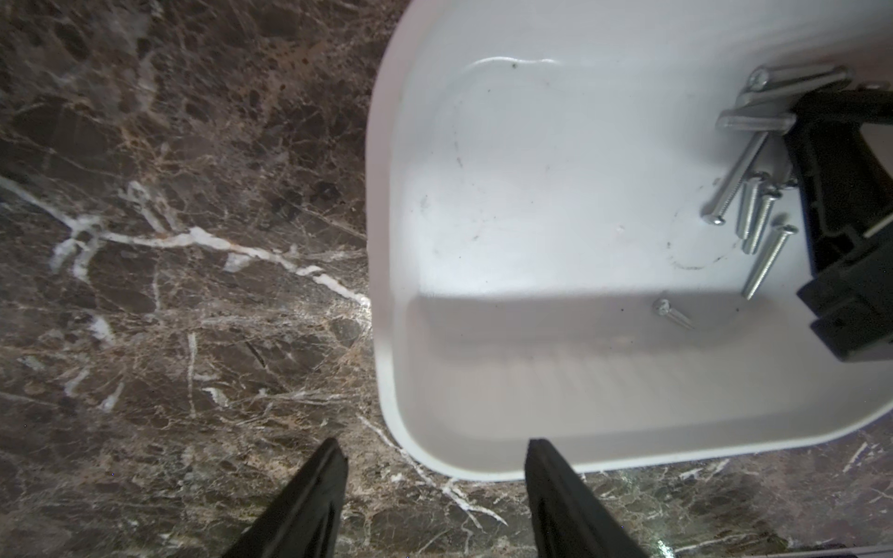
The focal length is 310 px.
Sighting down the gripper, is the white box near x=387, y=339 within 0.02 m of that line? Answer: no
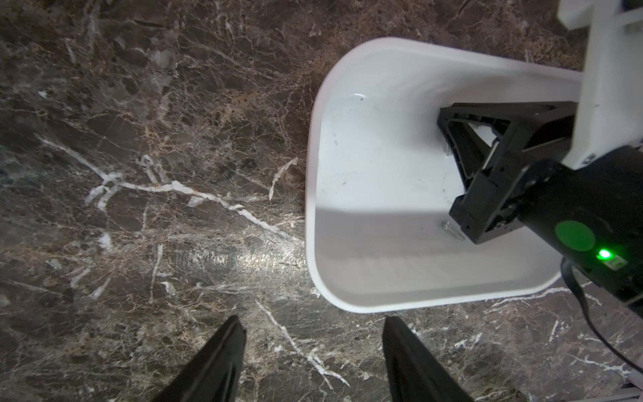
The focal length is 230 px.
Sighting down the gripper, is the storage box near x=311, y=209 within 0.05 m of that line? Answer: yes
